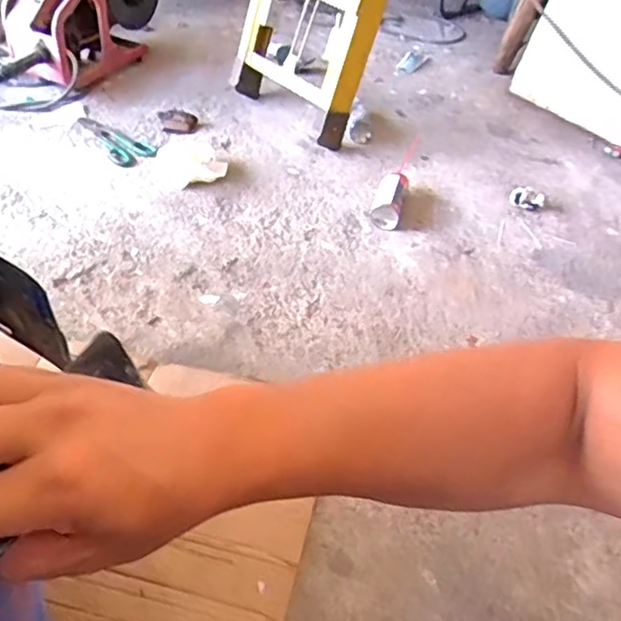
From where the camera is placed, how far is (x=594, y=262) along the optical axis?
1.399 m

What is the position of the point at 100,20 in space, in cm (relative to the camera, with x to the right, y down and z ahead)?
(-64.0, -88.1, 186.6)

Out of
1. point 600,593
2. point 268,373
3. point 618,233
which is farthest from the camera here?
point 618,233

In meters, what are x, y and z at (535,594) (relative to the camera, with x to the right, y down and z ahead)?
(0.311, 0.393, 0.837)

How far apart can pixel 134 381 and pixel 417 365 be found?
15.0 centimetres

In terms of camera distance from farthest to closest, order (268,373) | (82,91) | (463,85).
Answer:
(463,85) → (82,91) → (268,373)

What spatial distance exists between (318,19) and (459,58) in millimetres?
550

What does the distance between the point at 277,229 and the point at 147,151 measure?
459mm

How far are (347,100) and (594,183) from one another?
69.5 centimetres

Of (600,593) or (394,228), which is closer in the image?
(600,593)

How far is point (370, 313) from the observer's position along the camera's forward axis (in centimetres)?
121.1

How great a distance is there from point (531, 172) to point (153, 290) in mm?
1085

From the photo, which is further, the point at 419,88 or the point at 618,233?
the point at 419,88

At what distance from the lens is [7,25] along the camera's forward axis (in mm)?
1718

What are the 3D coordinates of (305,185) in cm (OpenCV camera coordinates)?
(-1.3, -31.6, 155.6)

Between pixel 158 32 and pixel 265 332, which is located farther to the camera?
pixel 158 32

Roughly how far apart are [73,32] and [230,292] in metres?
1.142

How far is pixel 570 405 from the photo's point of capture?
0.994ft

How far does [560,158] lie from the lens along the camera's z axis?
5.733ft

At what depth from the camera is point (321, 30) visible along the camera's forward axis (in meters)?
2.254

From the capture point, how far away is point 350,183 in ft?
5.179

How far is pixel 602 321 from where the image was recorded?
1.220m

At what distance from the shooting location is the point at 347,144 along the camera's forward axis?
5.608 feet
